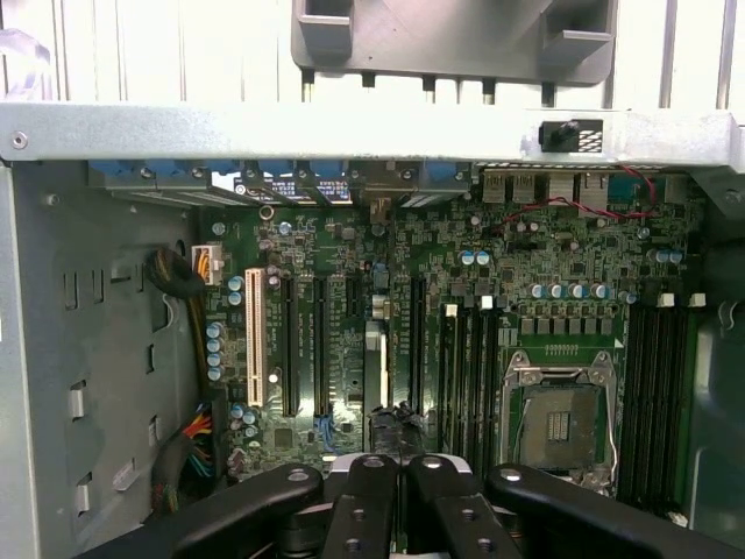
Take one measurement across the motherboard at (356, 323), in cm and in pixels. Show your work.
Actual size ≈ 27.3 cm
Edges: (207, 320), (628, 330)
Size in pixels = √((628 − 207)² + (330 − 320)²) = 421 px
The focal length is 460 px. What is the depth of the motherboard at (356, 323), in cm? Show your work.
Depth = focal length × actual size / size in pixels = 460 × 27.3 / 421 = 29.8 cm
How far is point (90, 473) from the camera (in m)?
0.18
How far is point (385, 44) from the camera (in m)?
0.29
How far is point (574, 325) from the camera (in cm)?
29.4
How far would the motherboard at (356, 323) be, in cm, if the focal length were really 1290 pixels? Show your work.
Depth = focal length × actual size / size in pixels = 1290 × 27.3 / 421 = 83.7 cm
